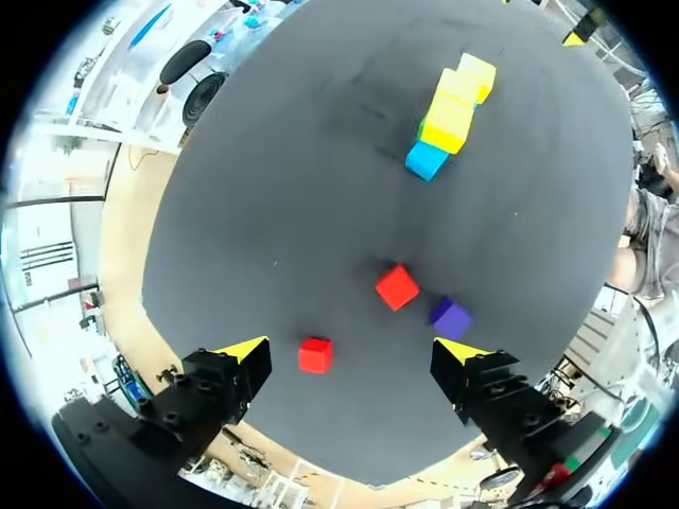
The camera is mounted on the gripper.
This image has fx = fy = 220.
Query: does the camera sit more than 0.09 m from the spot at (494, 225)
Result: yes
Query: How far from the spot at (358, 182) is the spot at (195, 207) in meters?
Result: The 3D distance between the spot at (195, 207) and the spot at (358, 182) comes to 0.240 m.
Query: How far away from the viewer does the spot at (195, 207) sit in meters?
Result: Seen from the camera, the spot at (195, 207) lies at a depth of 0.267 m.
Query: Estimate the camera's range to the spot at (506, 172). [meters]
Result: From where the picture was taken, the spot at (506, 172) is about 0.189 m away.
Query: Depth to the spot at (468, 101), please. [meters]
Result: The distance between the lens and the spot at (468, 101) is 0.113 m.
Query: distance camera the spot at (507, 247)
[meters]
Result: The estimated depth of the spot at (507, 247) from the camera is 0.200 m.
Query: How far into the scene is the spot at (358, 182), counting from the camera in meters?
Result: The range from the camera to the spot at (358, 182) is 0.223 m.
Query: Is the camera more than 0.4 m away from the spot at (263, 259)?
Result: no
